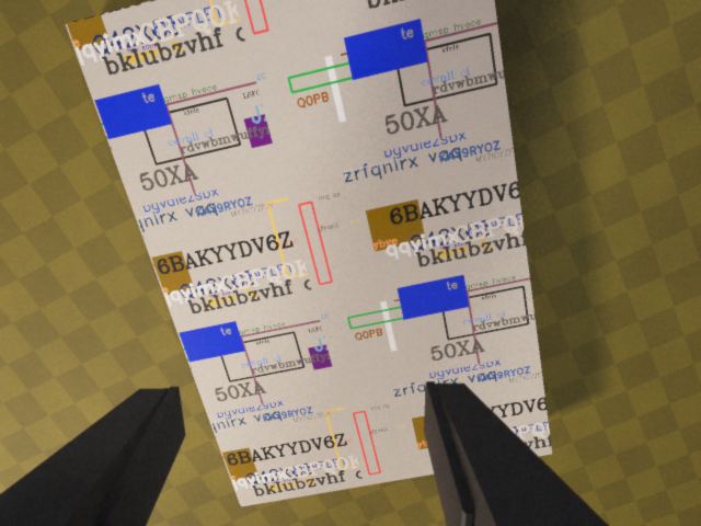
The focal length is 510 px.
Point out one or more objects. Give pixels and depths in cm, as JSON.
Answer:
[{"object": "book", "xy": [325, 223], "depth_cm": 19.7}]

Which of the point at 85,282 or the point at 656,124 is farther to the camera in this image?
the point at 85,282

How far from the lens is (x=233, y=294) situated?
0.679ft

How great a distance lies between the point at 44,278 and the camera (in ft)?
0.748

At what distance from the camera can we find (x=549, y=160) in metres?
0.207

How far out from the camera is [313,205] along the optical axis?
195 mm

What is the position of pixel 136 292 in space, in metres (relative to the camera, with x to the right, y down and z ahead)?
(-0.096, 0.013, 0.229)

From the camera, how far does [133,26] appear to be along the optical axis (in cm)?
17.7

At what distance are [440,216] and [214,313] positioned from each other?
0.327 feet

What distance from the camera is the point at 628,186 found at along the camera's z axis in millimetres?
210

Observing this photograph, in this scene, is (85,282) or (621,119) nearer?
(621,119)

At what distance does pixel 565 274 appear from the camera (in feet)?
0.728

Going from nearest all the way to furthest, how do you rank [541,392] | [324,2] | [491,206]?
[324,2] → [491,206] → [541,392]

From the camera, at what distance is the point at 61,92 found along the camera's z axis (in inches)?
8.00

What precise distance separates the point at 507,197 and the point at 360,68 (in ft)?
0.236

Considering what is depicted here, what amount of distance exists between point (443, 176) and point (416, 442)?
11.8 centimetres

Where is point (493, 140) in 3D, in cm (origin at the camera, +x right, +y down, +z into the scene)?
(5.2, -4.5, 18.6)

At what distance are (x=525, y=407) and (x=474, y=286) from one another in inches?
2.41
